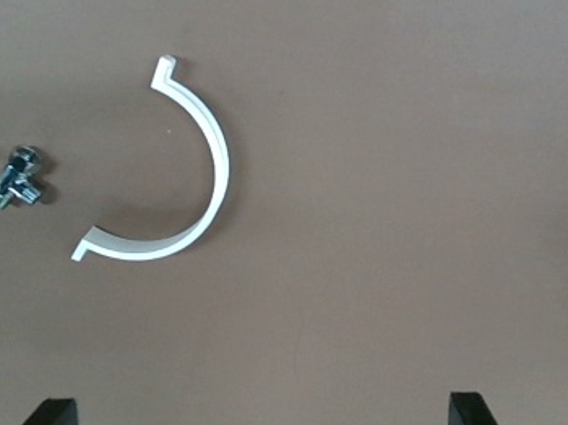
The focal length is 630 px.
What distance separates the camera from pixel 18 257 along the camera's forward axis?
0.574 m

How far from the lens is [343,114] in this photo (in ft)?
1.659

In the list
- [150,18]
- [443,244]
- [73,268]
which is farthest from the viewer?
[73,268]

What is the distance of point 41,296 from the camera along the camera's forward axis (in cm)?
58.5

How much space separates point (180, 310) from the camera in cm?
57.9

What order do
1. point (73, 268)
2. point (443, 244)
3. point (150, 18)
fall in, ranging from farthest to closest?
point (73, 268) → point (443, 244) → point (150, 18)

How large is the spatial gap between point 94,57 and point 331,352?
329 millimetres

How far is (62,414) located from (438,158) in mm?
417

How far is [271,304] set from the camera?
569mm

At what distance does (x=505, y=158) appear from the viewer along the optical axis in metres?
0.507

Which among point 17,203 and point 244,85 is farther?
point 17,203

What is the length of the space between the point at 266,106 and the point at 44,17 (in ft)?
0.626

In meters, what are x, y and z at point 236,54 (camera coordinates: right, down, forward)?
(-0.038, -0.126, 0.496)

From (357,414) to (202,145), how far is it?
29.2 cm

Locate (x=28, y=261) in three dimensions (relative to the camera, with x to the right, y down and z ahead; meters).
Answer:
(-0.228, 0.044, 0.574)

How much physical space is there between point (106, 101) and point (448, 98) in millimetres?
279

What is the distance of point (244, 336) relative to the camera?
583 millimetres

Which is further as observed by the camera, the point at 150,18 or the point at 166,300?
the point at 166,300

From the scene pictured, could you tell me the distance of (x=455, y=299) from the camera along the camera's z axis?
554mm

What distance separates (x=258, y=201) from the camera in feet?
1.762

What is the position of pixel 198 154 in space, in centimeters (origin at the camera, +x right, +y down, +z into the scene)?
(-7.1, -4.9, 52.7)

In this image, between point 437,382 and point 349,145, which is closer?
point 349,145

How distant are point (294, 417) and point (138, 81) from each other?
341 millimetres
